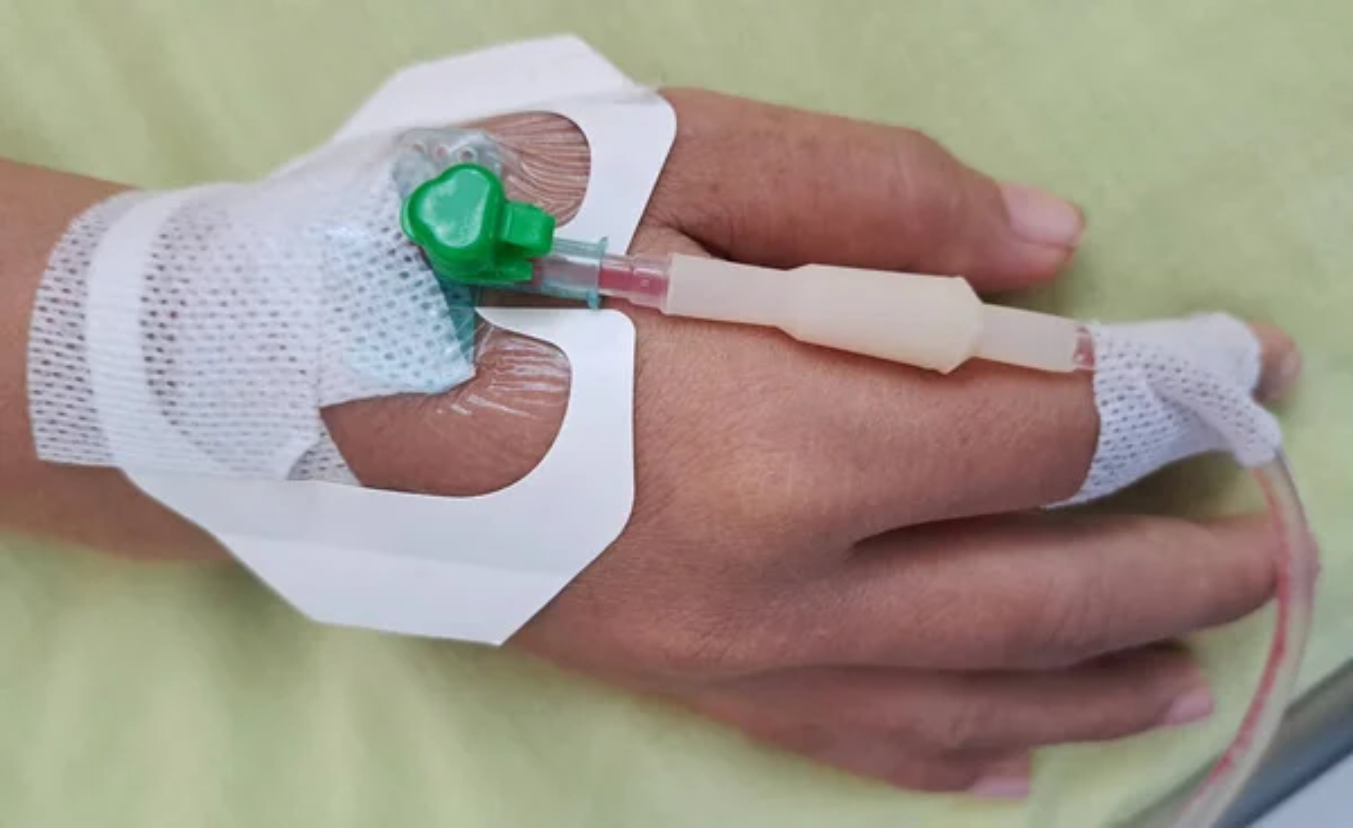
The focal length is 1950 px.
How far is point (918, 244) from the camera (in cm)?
32.3
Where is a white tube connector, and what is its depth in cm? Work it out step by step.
Pixel: (871, 314)
Edge pixels: (668, 283), (1079, 341)
Apparent span = √((1079 - 668)² + (341 - 283)²) = 415 px
Physical span ≈ 6.2 cm
Depth = focal length × physical span / apparent span = 1950 × 6.2 / 415 = 29.1 cm
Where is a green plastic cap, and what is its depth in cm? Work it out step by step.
Pixel: (476, 228)
Edge pixels: (404, 199), (544, 253)
Apparent span = √((544 - 404)² + (253 - 199)²) = 150 px
Physical span ≈ 2.1 cm
Depth = focal length × physical span / apparent span = 1950 × 2.1 / 150 = 27.3 cm
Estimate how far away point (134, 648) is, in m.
0.344
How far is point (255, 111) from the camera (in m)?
0.360
